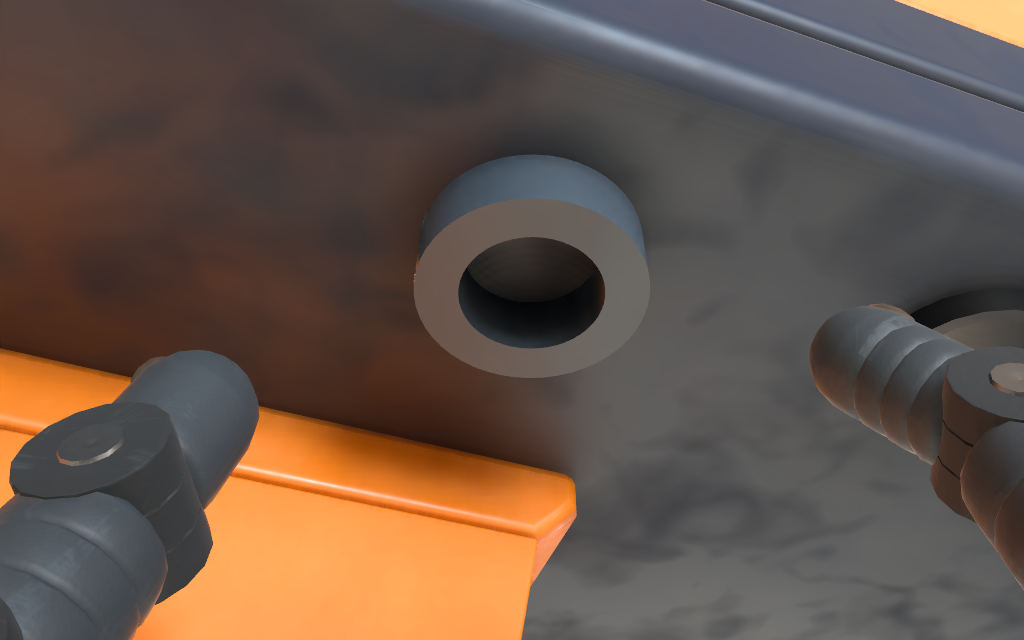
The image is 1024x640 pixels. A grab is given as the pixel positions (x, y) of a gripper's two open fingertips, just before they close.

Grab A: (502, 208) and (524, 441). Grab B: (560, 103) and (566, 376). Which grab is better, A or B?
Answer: B

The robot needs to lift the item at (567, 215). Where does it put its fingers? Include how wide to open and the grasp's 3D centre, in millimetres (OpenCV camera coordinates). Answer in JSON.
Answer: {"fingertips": [[369, 260], [693, 255]], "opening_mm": 69, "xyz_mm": [4, -13, 196]}

